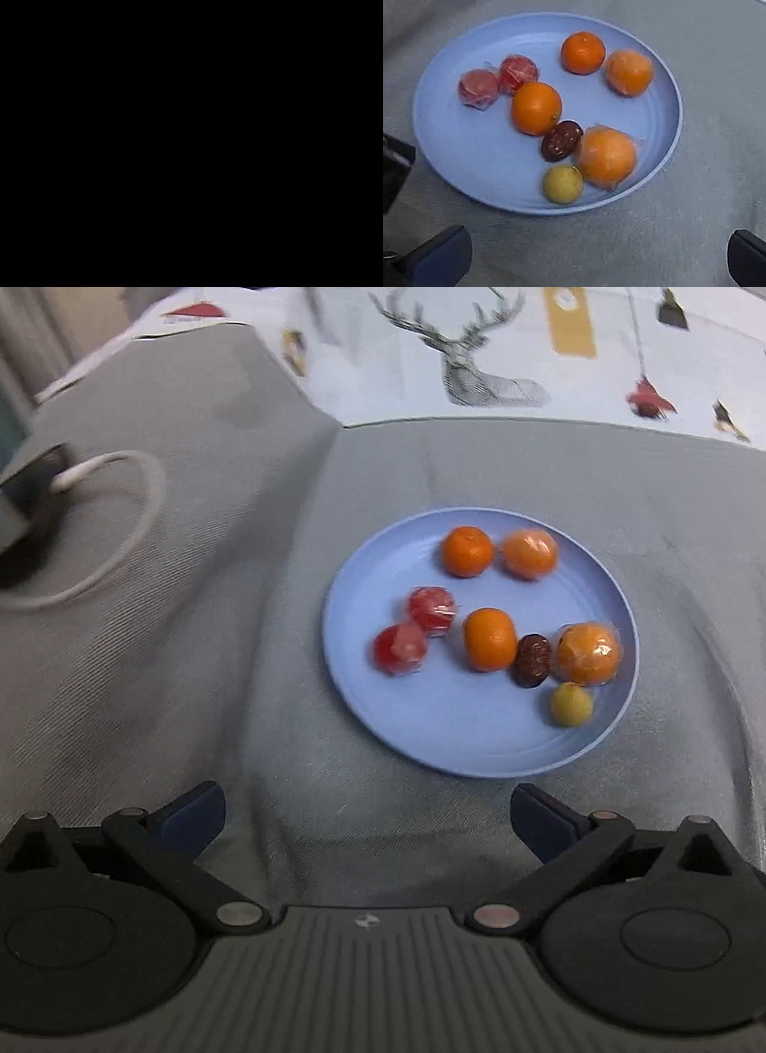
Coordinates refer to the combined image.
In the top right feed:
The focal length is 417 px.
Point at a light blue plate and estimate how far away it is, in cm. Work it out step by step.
Location: (471, 162)
Opposite edges: (412, 114), (683, 114)
Apparent size = 683 - 412 = 271 px
Real size ≈ 19.8 cm
Distance = focal length · real size / apparent size = 417 · 19.8 / 271 = 30.5 cm
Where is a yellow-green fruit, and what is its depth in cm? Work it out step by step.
Location: (563, 184)
Opposite edges: (541, 184), (584, 184)
Apparent size = 584 - 541 = 43 px
Real size ≈ 2.8 cm
Distance = focal length · real size / apparent size = 417 · 2.8 / 43 = 27.2 cm
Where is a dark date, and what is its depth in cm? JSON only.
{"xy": [561, 140], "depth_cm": 28.4}
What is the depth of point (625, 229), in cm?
26.8
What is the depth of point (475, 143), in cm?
29.4
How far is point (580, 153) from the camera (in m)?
0.273
